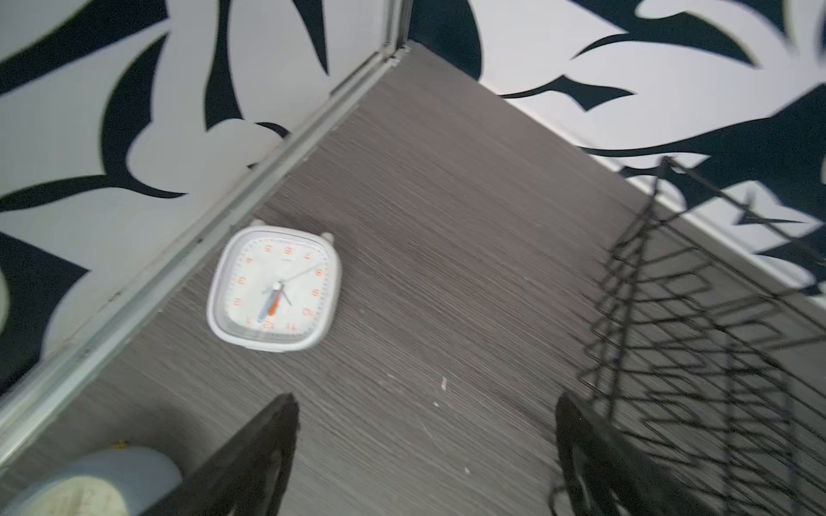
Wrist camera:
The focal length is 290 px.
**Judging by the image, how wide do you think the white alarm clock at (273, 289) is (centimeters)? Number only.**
9.6

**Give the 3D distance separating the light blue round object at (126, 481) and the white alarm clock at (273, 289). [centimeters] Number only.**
12.9

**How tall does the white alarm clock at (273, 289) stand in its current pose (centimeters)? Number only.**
4.8

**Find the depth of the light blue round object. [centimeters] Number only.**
17.1

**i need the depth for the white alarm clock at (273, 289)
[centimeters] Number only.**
23.6

